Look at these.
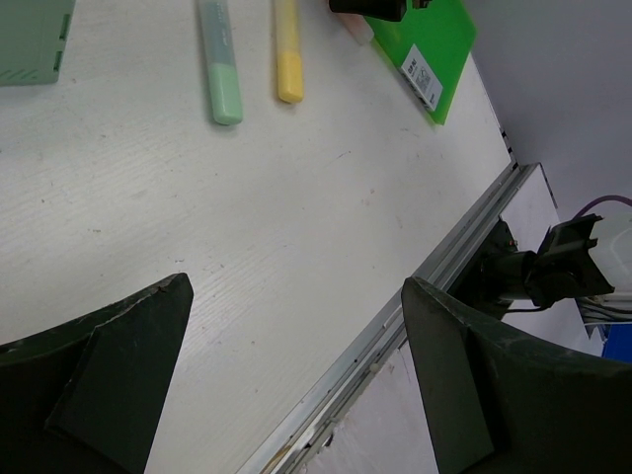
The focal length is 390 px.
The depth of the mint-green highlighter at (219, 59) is 30.1 cm.
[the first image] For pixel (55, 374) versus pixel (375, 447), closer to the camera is pixel (55, 374).
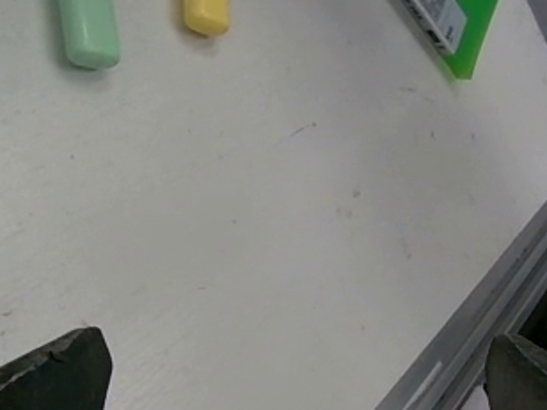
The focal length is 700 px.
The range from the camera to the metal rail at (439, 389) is 42.9 cm.
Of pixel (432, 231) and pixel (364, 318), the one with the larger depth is pixel (432, 231).
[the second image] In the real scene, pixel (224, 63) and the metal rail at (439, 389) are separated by 23.7 cm, point to point.
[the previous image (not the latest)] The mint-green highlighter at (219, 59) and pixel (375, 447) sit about 37.2 cm from each other.
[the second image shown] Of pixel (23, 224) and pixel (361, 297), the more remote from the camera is pixel (361, 297).
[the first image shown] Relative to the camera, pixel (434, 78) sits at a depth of 49.7 cm.
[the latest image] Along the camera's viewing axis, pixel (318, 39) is 43.5 cm out.
